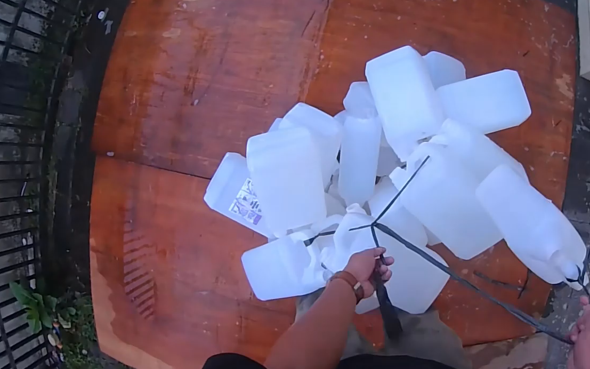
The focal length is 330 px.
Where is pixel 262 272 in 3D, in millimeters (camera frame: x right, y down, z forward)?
(-110, 275, 1013)

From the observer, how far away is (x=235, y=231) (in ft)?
4.77

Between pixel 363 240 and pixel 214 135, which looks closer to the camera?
pixel 363 240

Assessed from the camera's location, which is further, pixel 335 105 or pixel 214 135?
pixel 214 135

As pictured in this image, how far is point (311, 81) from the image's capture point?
134.0 centimetres

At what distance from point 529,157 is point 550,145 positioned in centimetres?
13.0

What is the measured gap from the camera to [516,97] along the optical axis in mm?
775

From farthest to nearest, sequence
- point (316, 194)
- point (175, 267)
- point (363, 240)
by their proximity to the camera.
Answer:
1. point (175, 267)
2. point (316, 194)
3. point (363, 240)

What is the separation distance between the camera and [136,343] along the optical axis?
1657mm

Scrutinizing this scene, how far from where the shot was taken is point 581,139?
1.13 metres

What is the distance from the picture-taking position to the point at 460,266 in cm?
129.2

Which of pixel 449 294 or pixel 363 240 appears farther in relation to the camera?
pixel 449 294

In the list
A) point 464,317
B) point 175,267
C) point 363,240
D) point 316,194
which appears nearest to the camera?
point 363,240

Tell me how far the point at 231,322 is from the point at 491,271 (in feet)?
4.09

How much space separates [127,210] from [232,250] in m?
0.68

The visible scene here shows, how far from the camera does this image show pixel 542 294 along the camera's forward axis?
1.21 m

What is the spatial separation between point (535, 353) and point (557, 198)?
2.872 ft

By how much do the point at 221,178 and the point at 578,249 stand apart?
928 mm

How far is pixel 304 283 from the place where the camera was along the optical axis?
89.4 centimetres

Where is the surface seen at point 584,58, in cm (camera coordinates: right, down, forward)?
(140.2, -67.3, 106.8)

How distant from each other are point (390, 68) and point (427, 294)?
648 mm

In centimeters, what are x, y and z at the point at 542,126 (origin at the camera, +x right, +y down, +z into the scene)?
(110.8, -28.1, 115.9)

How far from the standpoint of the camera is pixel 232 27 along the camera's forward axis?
1411 mm
